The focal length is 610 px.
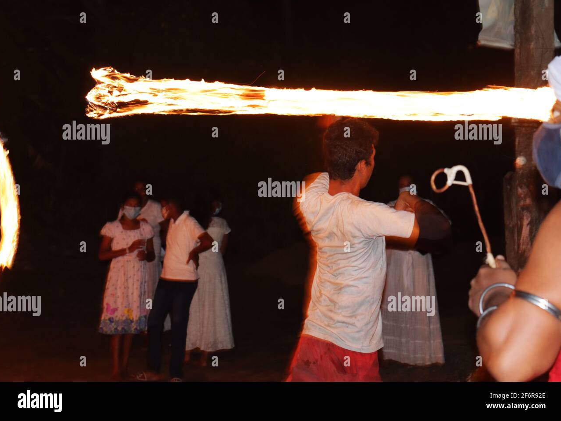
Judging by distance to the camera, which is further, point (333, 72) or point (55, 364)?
point (333, 72)

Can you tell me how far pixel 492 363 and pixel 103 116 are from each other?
3.87 meters

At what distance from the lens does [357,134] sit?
369 centimetres

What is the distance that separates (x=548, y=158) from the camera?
203 centimetres

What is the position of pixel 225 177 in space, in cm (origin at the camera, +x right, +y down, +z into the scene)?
(-179, -109, 2014)

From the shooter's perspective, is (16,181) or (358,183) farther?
(16,181)

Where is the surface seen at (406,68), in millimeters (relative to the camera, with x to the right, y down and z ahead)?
(3883, -4376, 18821)

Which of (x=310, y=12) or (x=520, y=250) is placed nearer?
(x=520, y=250)

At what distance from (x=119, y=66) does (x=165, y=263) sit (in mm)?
10774

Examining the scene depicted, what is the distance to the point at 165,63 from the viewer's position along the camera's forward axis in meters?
16.3

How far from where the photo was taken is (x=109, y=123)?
18494mm

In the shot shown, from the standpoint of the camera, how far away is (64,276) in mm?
16557

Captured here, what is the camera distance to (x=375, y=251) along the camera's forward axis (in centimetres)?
359

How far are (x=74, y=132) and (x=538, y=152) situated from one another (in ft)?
53.4

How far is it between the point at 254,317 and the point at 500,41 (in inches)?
313

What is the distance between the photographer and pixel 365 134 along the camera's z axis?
12.2 ft

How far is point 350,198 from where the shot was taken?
3573 millimetres

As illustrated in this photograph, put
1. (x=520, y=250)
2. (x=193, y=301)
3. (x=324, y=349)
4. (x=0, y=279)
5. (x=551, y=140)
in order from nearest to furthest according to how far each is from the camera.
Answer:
(x=551, y=140) → (x=324, y=349) → (x=520, y=250) → (x=193, y=301) → (x=0, y=279)

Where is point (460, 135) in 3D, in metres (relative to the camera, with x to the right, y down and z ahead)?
(3.78, -1.56, 12.84)

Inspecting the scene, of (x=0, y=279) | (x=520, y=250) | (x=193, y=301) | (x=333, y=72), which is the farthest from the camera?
(x=333, y=72)

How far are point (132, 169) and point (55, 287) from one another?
5.78 meters

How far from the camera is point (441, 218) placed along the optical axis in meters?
3.48

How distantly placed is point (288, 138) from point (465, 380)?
13.4m
